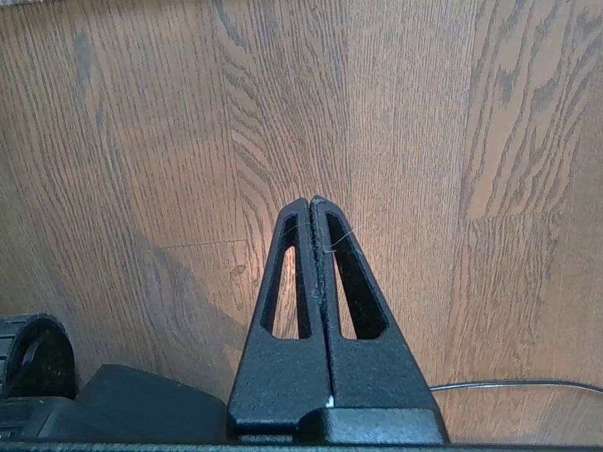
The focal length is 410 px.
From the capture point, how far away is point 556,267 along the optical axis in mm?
518

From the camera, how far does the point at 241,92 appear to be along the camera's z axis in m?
0.41

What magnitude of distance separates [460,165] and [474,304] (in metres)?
0.19

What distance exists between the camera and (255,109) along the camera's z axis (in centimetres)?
42.1

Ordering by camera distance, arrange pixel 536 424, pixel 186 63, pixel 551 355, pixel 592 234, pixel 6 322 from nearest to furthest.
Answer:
pixel 186 63 < pixel 6 322 < pixel 592 234 < pixel 551 355 < pixel 536 424

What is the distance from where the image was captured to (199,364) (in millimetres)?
548

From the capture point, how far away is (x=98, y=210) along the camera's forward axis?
0.46m

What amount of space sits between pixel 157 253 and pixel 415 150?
32.2 centimetres

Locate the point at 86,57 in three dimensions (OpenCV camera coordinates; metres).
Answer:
(-0.215, -0.169, 0.390)

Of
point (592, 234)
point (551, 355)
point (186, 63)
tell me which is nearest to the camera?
point (186, 63)

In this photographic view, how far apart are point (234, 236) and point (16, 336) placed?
0.862 ft

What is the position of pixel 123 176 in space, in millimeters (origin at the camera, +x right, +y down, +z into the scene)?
(-200, -56, 440)

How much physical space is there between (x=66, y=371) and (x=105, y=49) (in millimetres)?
398

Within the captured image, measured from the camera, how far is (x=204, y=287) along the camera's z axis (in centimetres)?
50.1

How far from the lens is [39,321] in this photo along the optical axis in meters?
0.47

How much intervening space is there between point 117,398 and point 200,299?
0.15m

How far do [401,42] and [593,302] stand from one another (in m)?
0.42

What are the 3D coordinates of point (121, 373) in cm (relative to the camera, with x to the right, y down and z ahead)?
(-22.5, 18.5, 48.7)

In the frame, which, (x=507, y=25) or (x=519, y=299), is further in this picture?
(x=519, y=299)

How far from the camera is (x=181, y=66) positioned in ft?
1.31

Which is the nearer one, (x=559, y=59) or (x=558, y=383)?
(x=559, y=59)

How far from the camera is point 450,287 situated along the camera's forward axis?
1.689 ft
